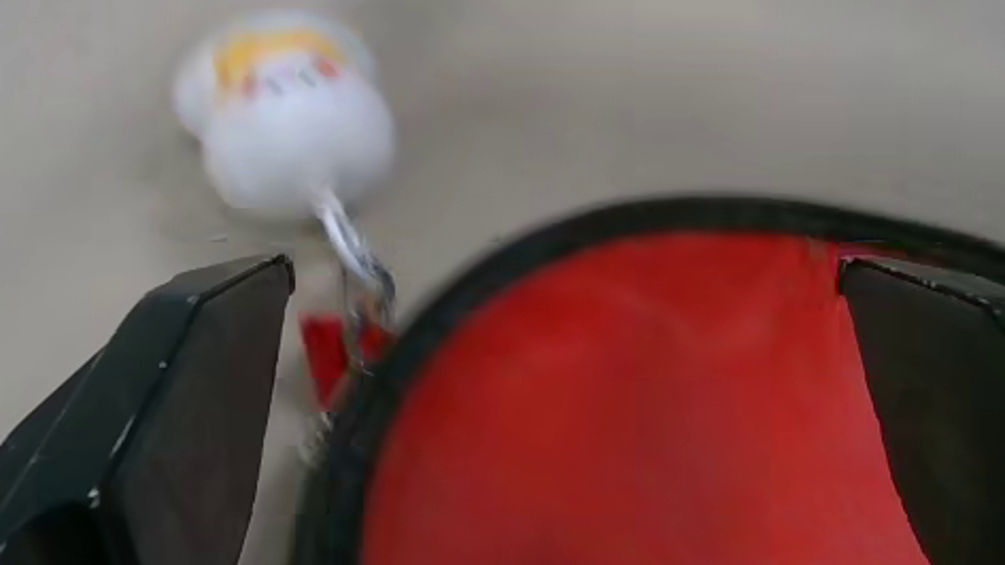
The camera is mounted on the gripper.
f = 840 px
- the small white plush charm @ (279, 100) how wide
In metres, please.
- The small white plush charm @ (279, 100): about 0.048m.
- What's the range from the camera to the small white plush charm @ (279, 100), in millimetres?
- Depth: 201mm.
